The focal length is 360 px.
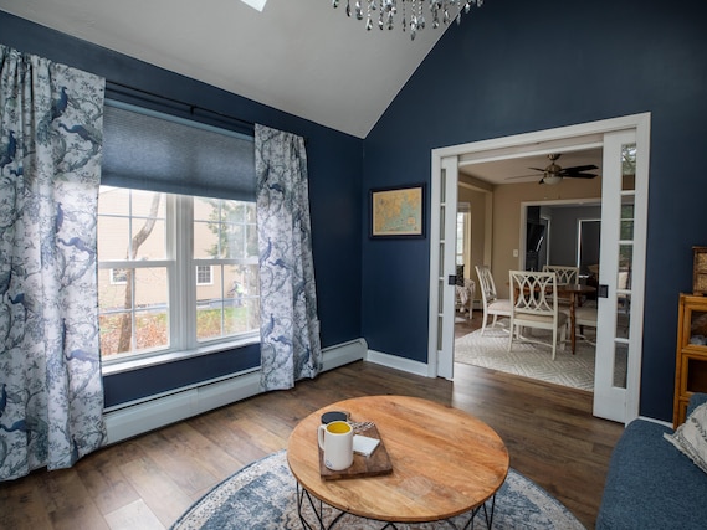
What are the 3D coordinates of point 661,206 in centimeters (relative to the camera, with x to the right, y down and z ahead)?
(203, -38, 229)

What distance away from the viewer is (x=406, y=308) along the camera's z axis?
11.9 feet

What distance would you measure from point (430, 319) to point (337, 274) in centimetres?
106

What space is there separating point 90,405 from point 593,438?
3139mm

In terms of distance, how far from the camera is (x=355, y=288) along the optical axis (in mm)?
3976

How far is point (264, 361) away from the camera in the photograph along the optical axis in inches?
119

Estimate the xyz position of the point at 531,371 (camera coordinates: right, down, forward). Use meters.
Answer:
(1.79, 1.07, 3.53)

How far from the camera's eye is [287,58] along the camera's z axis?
2.80m

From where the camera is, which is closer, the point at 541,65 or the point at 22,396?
the point at 22,396

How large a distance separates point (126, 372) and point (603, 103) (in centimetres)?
373

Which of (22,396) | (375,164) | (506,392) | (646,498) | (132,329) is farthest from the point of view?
(375,164)

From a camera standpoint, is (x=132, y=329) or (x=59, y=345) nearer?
(x=59, y=345)

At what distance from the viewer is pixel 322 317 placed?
3.61 metres

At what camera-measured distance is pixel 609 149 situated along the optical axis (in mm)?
2497

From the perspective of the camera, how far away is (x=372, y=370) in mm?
3663

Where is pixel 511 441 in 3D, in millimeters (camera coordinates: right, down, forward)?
(1020, 1138, 2277)

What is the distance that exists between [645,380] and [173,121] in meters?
3.70

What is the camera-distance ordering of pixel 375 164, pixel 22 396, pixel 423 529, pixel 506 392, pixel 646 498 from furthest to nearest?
pixel 375 164
pixel 506 392
pixel 22 396
pixel 423 529
pixel 646 498

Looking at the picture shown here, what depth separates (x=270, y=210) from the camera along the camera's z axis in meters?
3.02

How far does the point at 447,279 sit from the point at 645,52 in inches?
84.8

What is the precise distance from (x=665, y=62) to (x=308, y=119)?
2708 millimetres

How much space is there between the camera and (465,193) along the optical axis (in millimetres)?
6770
